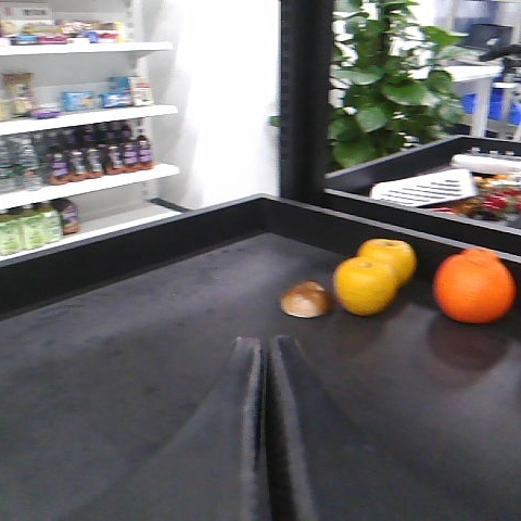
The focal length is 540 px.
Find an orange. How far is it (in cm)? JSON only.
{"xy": [474, 290], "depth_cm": 68.4}
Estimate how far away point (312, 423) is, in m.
0.081
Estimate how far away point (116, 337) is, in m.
0.694
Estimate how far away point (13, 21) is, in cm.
229.9
